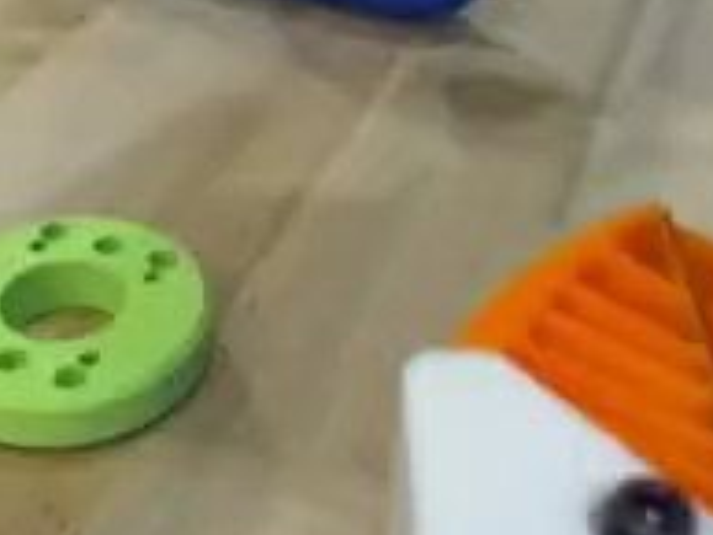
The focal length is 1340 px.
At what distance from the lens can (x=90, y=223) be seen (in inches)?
16.98

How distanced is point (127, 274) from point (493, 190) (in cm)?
14.6

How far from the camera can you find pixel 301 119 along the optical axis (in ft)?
1.71

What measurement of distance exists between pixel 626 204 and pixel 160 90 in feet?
0.62

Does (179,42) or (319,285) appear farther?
(179,42)

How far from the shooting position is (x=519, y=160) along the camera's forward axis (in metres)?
0.51

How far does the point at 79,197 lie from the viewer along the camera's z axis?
47.8 cm

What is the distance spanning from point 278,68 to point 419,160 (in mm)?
85

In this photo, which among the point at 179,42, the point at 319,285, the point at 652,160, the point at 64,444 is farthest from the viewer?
the point at 179,42

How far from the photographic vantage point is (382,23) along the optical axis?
587 mm

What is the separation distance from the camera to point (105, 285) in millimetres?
417

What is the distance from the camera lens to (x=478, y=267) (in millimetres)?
455

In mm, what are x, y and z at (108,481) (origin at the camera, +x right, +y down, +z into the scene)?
(-68, 59, 374)

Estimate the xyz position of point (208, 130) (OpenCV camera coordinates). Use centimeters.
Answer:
(-5.7, -5.3, 51.5)

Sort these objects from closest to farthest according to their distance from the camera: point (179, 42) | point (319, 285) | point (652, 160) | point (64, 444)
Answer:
point (64, 444), point (319, 285), point (652, 160), point (179, 42)

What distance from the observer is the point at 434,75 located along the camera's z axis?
1.816 feet

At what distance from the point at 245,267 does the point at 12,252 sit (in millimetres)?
77

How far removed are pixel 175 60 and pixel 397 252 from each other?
154 millimetres

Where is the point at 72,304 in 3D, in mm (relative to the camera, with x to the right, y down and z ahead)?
(-89, 11, 421)

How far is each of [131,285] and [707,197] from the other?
215mm

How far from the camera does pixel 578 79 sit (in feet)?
1.82

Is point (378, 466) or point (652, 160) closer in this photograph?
point (378, 466)
